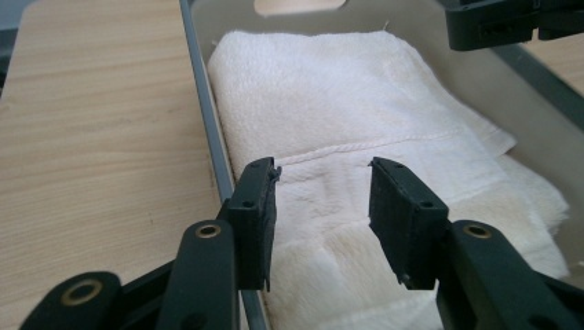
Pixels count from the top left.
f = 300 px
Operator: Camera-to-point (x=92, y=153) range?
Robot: 226mm
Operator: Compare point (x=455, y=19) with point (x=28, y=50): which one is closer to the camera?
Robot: point (x=455, y=19)
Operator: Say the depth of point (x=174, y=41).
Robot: 311mm
